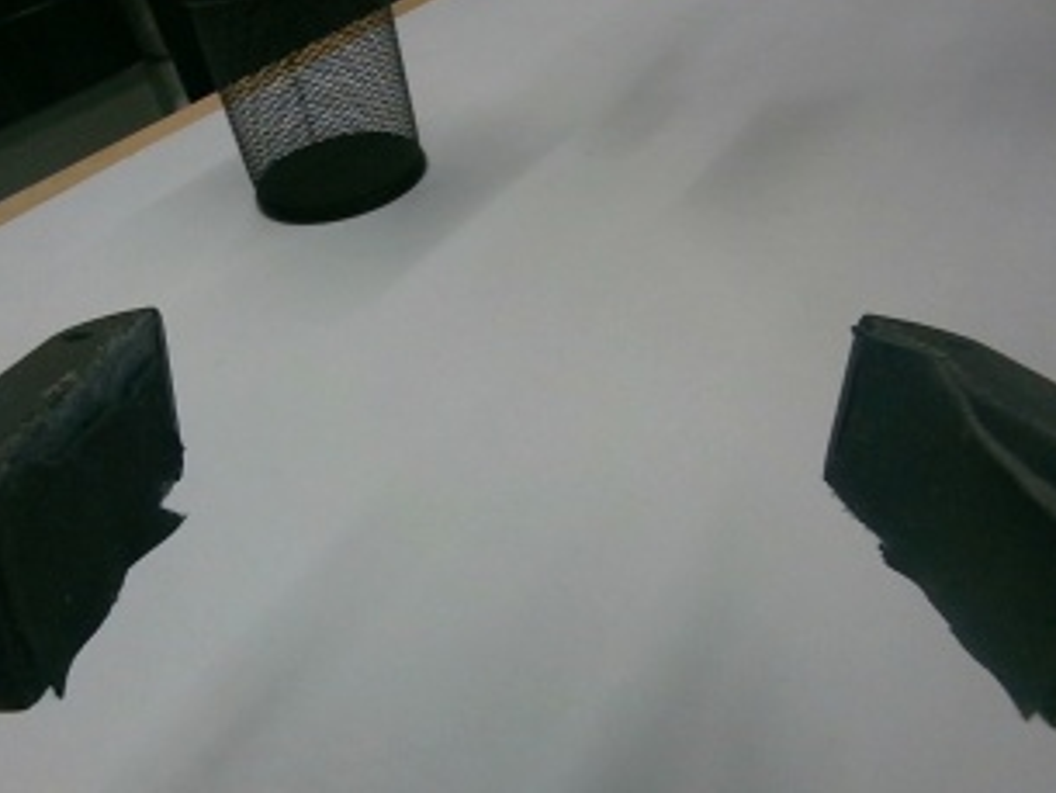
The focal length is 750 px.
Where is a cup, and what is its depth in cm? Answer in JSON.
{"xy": [296, 19], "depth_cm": 28.5}
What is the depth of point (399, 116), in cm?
33.3
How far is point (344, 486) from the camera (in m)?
0.21
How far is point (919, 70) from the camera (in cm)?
34.8
